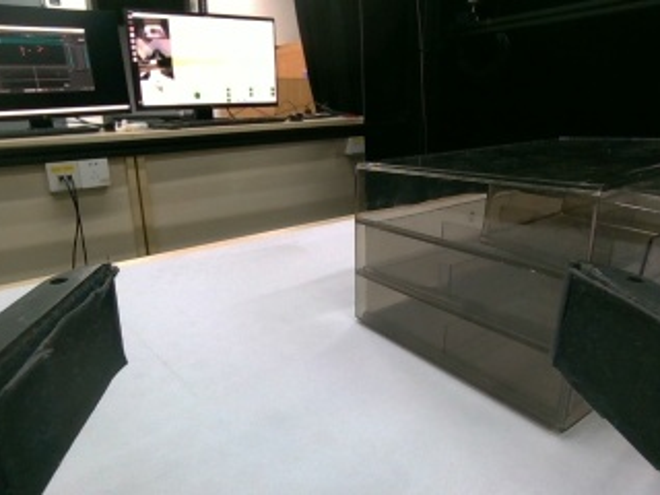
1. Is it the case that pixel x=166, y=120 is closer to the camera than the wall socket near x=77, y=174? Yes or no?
No
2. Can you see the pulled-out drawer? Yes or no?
No
